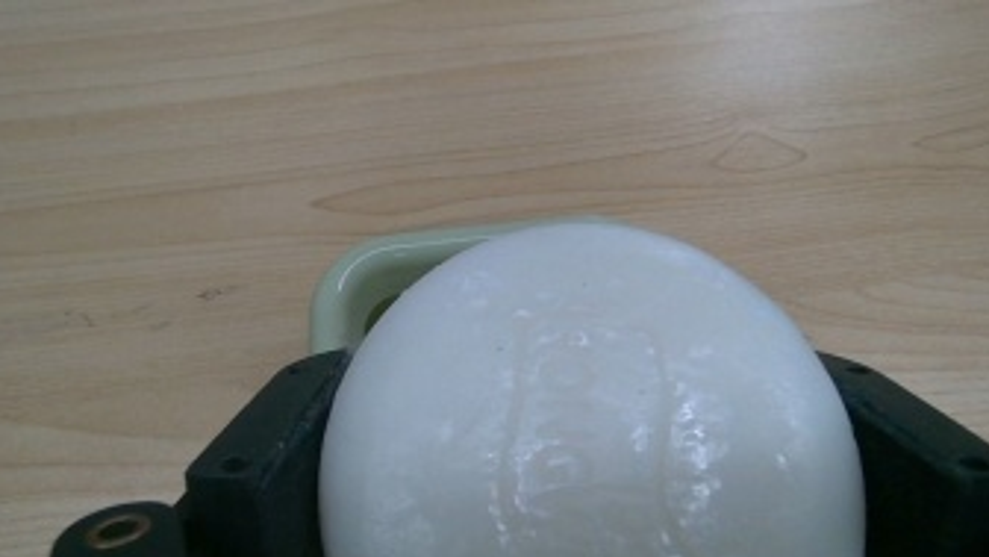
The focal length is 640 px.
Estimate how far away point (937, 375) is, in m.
0.177
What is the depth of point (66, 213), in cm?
19.1
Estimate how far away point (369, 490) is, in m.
0.069
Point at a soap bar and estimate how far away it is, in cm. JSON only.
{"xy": [593, 487], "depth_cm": 6.5}
